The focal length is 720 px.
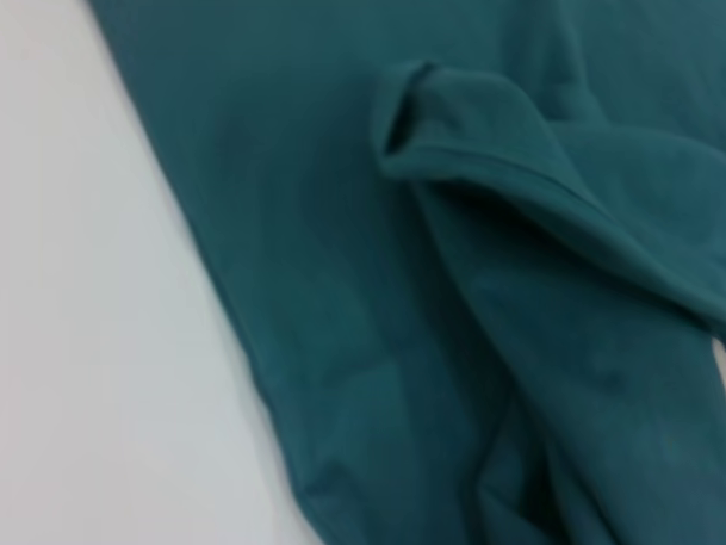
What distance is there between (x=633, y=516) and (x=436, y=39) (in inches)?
8.47

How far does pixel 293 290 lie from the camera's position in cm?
24.9

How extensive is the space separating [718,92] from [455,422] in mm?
244

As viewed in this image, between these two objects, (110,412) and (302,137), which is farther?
(302,137)

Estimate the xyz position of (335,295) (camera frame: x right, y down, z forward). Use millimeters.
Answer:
(-10, 8, 253)

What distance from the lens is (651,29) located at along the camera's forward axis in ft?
1.258

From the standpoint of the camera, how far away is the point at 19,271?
225 millimetres

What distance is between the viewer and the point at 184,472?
0.212 meters

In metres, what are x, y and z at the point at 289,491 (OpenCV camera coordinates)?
(-0.022, 0.066, 0.218)

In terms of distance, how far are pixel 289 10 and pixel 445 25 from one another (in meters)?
0.074

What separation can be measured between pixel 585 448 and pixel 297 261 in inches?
4.44

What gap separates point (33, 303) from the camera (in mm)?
222

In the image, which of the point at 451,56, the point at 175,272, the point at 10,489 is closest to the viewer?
the point at 10,489

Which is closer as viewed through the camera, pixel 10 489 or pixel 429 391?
pixel 10 489

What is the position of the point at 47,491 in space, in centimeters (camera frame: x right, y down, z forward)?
(-8.6, 6.0, 19.8)

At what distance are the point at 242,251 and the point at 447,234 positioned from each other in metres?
0.071

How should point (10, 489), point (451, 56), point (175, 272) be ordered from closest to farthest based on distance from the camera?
point (10, 489) < point (175, 272) < point (451, 56)

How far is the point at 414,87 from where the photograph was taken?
0.221m

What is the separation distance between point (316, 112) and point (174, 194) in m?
0.069

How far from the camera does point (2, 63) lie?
0.260 metres

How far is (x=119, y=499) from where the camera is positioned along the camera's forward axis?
0.666 feet

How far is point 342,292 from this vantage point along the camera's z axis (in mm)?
254

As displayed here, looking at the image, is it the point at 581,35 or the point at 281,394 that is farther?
the point at 581,35
